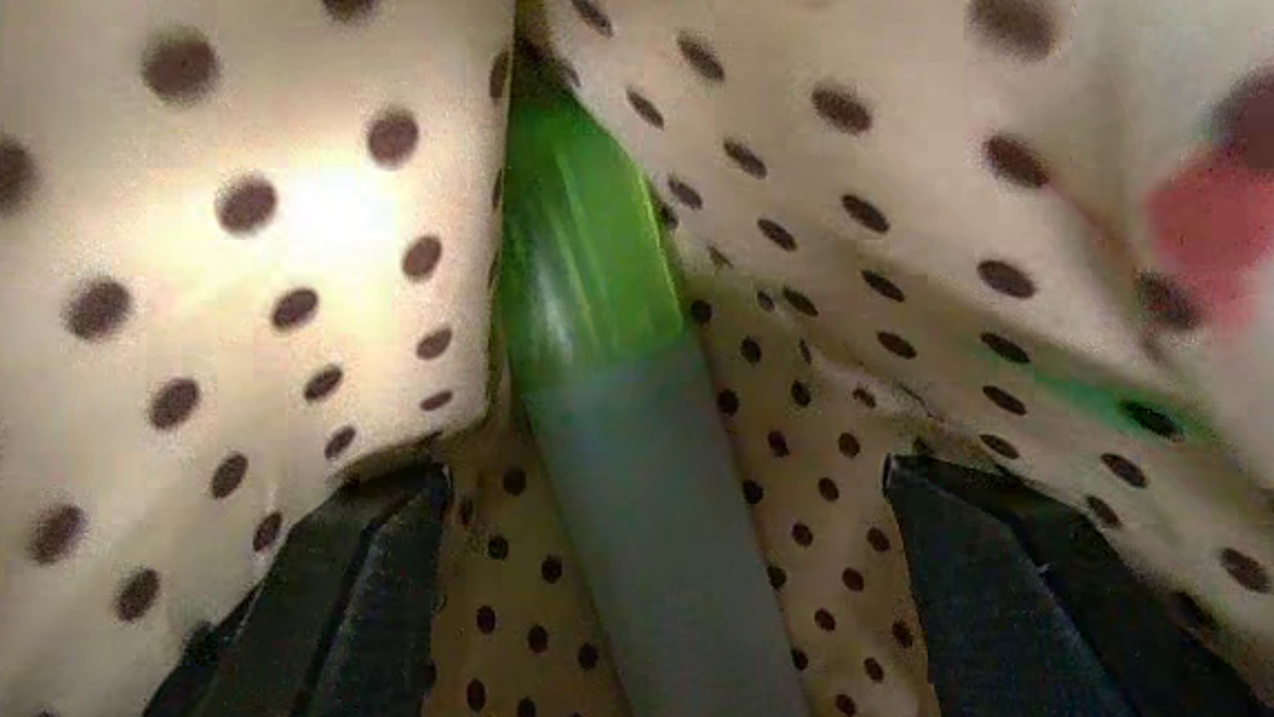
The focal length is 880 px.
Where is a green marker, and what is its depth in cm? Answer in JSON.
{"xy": [611, 487], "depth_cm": 10.9}
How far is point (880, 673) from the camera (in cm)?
12.4
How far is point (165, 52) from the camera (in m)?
0.054
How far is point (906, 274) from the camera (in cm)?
7.1
